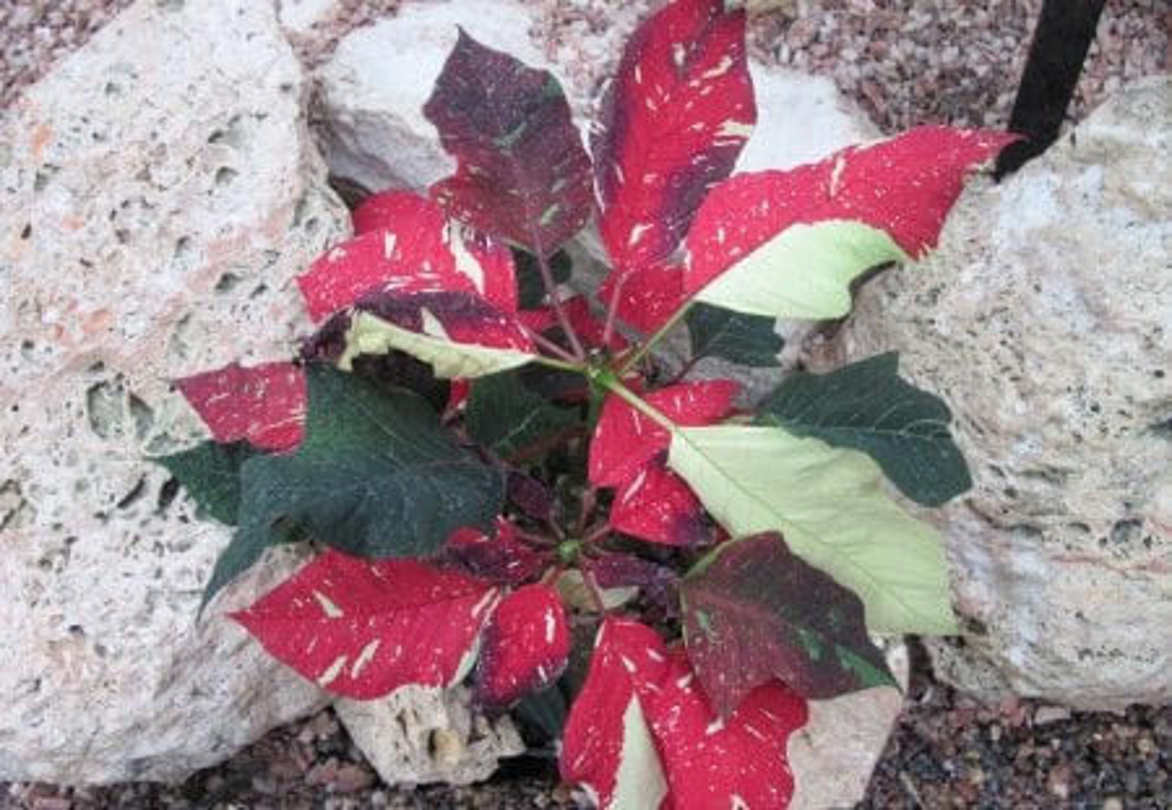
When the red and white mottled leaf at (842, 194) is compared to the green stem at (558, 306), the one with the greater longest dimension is the red and white mottled leaf.
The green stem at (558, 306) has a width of 0.3 centimetres.
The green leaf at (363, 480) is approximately 6.9 centimetres in width.
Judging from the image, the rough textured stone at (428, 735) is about 8.5 centimetres long.
